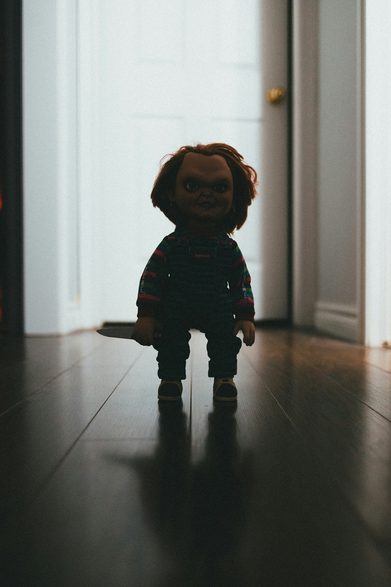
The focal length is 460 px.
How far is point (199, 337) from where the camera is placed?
1.79 m

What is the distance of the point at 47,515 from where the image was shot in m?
0.41

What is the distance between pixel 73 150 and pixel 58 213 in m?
0.36

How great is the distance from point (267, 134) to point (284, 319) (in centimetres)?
88

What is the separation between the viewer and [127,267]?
2129mm

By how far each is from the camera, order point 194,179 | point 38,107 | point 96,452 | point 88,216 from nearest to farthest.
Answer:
1. point 96,452
2. point 194,179
3. point 38,107
4. point 88,216

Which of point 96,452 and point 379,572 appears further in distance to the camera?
point 96,452

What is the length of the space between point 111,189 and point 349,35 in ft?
3.79

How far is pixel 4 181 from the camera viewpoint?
1.78m

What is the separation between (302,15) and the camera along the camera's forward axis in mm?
2107

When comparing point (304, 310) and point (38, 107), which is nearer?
point (38, 107)

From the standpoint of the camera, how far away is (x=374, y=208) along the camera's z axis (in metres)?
1.58

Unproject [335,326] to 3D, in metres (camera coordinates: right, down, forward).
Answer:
(0.57, 0.14, 1.89)

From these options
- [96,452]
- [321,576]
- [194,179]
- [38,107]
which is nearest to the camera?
[321,576]

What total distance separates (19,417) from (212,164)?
0.54m

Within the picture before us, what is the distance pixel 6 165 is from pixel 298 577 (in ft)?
5.93

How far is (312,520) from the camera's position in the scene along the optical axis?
40cm

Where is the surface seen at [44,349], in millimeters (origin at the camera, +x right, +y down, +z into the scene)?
(-468, 174, 1431)

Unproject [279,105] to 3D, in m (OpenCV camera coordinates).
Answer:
(0.40, -0.89, 2.20)

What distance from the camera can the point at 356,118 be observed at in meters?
1.68

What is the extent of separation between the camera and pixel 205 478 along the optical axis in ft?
1.61

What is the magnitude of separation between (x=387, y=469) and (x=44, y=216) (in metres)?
1.54

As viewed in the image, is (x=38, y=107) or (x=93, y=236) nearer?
(x=38, y=107)
